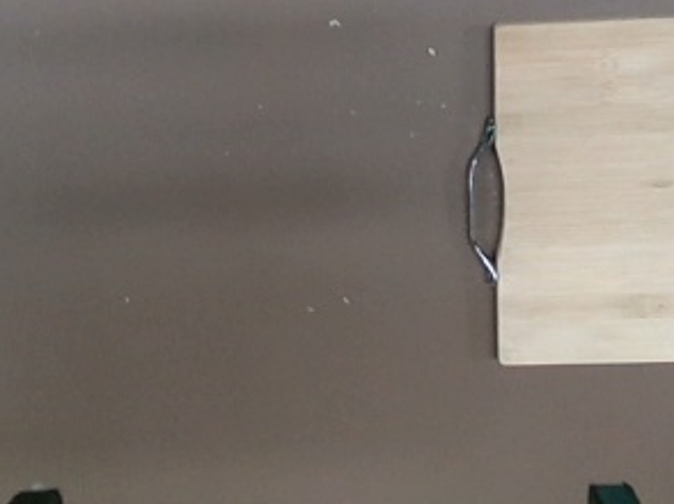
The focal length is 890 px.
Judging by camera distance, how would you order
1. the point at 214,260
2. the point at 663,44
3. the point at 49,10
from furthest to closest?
1. the point at 214,260
2. the point at 49,10
3. the point at 663,44

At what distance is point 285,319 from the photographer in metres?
0.64

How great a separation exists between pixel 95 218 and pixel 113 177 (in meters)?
0.03

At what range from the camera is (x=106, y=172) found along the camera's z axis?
607mm

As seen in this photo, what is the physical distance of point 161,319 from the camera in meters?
0.65

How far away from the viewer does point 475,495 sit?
67.4cm

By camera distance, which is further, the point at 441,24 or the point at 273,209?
the point at 273,209

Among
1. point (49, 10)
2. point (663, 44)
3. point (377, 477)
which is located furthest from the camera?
point (377, 477)

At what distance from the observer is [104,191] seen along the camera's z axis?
61.3 centimetres

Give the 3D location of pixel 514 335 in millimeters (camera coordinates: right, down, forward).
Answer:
(123, 57, 616)

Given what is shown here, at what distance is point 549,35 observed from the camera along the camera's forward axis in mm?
536

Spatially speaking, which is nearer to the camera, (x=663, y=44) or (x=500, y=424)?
(x=663, y=44)

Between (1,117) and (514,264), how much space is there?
358 millimetres

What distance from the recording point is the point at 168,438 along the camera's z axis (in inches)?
26.90

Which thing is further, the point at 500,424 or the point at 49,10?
the point at 500,424

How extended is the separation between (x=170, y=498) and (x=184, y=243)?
0.21 m

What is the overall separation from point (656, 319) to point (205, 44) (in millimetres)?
353

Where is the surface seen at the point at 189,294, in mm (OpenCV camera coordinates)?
(-103, 29, 635)

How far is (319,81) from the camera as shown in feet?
1.86

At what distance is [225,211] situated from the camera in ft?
2.00

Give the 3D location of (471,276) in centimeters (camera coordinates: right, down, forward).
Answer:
(9.2, 1.6, 60.7)

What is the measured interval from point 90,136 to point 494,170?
0.27m

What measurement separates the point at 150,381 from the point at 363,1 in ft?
1.04
